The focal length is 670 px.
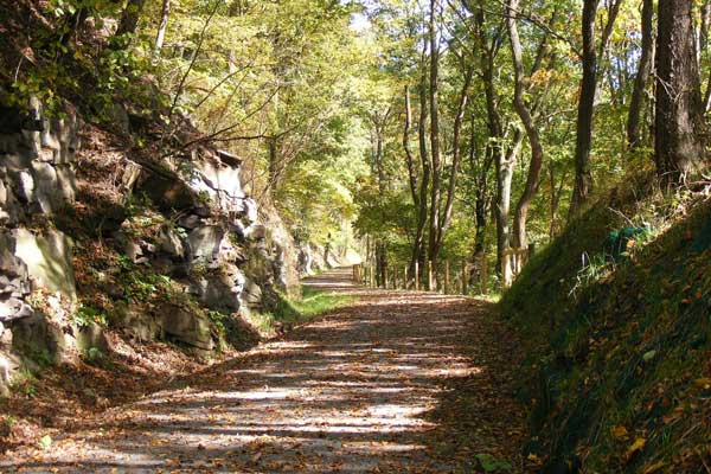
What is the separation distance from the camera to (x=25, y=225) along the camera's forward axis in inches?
331

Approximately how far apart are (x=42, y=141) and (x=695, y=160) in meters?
8.10

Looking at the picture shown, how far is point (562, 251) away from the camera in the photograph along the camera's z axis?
10.5 metres

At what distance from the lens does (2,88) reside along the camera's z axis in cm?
840

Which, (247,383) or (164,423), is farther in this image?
(247,383)

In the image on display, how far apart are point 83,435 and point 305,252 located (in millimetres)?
50595

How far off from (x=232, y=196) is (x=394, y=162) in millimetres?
28348

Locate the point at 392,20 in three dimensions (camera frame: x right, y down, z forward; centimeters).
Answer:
(144, -835, 2595)

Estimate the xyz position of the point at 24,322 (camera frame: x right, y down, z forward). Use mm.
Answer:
(-3693, 958, 7492)

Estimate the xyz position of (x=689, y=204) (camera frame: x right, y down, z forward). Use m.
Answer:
(3.20, -0.31, 6.44)

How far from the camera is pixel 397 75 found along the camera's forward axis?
1130 inches

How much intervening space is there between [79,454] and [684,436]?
4.68 metres

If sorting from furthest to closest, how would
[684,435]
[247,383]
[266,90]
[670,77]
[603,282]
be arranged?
[266,90], [247,383], [670,77], [603,282], [684,435]

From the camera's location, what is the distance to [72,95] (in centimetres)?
1128

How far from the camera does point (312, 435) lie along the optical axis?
6.19 meters

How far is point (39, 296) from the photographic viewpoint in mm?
8047

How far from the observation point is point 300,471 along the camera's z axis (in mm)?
5191

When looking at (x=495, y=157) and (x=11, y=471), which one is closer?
(x=11, y=471)

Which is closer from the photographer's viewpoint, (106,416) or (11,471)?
(11,471)

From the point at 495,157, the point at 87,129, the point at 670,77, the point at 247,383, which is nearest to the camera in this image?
the point at 670,77

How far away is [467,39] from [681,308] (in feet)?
61.8

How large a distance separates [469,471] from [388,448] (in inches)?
33.4

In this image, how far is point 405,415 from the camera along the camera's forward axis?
22.5 ft
